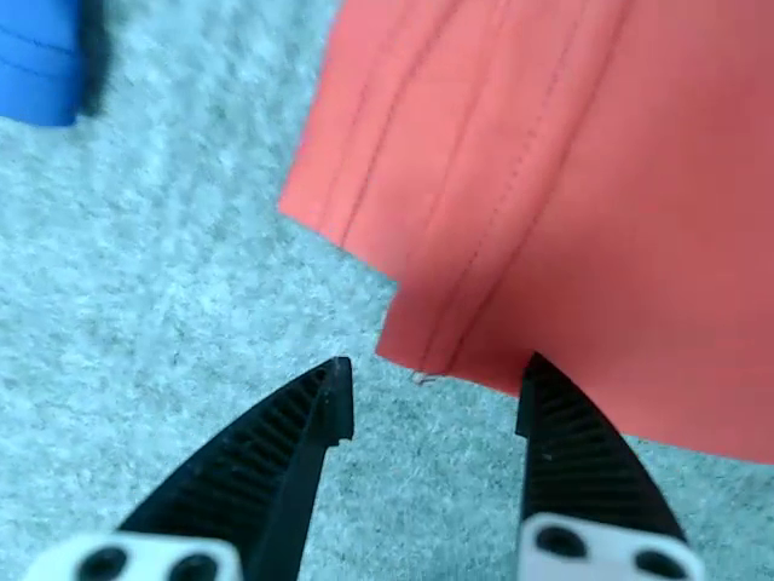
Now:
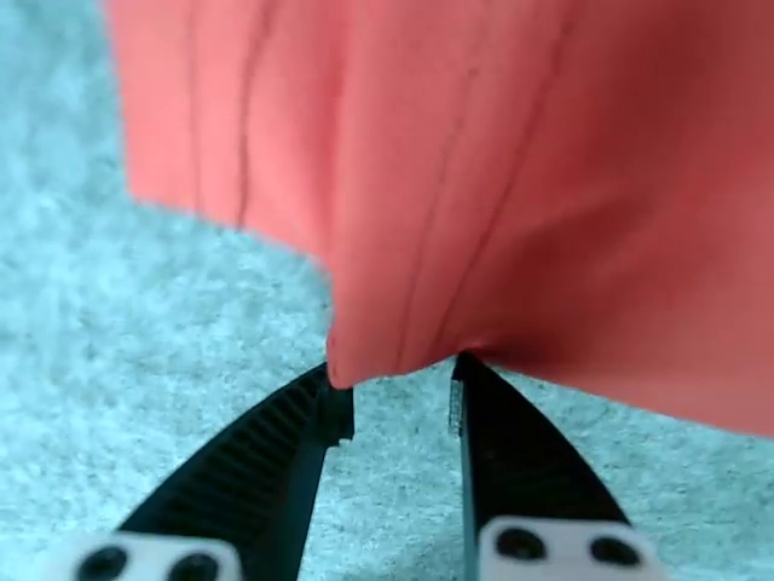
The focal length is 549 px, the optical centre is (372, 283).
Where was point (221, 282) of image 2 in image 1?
[293, 306]
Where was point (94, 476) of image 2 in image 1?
[136, 487]
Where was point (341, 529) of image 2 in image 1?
[342, 558]
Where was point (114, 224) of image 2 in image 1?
[227, 255]
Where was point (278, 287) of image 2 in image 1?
[333, 313]
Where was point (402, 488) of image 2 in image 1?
[400, 514]
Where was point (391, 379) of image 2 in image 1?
[406, 398]
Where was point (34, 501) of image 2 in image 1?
[72, 513]
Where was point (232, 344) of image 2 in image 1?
[288, 360]
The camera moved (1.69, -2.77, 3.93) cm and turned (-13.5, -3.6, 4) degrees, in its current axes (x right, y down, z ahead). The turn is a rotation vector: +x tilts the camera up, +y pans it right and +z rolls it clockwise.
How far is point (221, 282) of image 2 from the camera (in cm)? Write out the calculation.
In image 1: (293, 306)
Lens distortion: small
Corrected for the turn = (293, 306) rotated by (13.5, 3.6, -4) degrees = (324, 180)
Disparity in x = 324 - 221 = 103 px
Pixels from centre = 324 - 372 = -48 px
Depth = (focal length * move right - pixels from centre * move ahead) / disparity = (549 * 1.69 - (-48) * 3.93) / 103 = (927.81 - (-188.64)) / 103 = 1116.45 / 103 = 10.8 cm
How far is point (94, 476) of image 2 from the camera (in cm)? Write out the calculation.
In image 1: (136, 487)
Lens distortion: small
Corrected for the turn = (136, 487) rotated by (13.5, 3.6, -4) degrees = (197, 360)
Disparity in y = 360 - 476 = -116 px
Pixels from centre = 360 - 283 = 77 px
Depth = (focal length * move down - pixels from centre * move ahead) / disparity = (549 * (-2.77) - 77 * 3.93) / (-116) = (-1520.73 - 302.61) / (-116) = -1823.34 / (-116) = 15.7 cm
